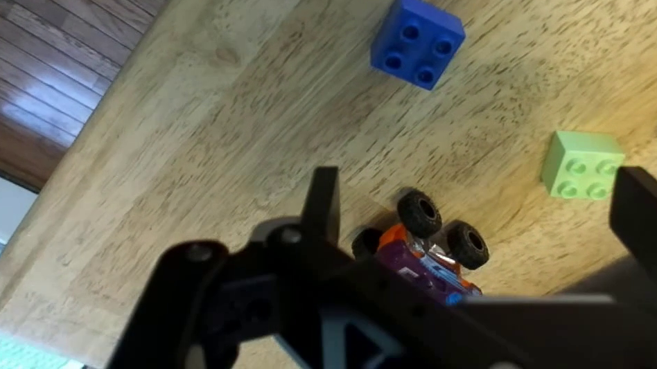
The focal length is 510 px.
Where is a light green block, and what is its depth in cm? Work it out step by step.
Location: (587, 156)
Endpoints: (580, 198), (585, 133)
Size in the image = √((585 - 580)² + (198 - 133)²) = 65 px
Physical size ≈ 3.5 cm
Depth = focal length · physical size / size in the image = 510 · 3.5 / 65 = 27.5 cm
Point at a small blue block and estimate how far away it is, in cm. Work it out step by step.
Location: (421, 37)
Endpoints: (400, 77), (435, 7)
Size in the image = √((435 - 400)² + (77 - 7)²) = 78 px
Physical size ≈ 3.5 cm
Depth = focal length · physical size / size in the image = 510 · 3.5 / 78 = 22.9 cm
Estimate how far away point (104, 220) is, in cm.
31.0
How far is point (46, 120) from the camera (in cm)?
142.7
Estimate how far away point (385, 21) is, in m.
0.234
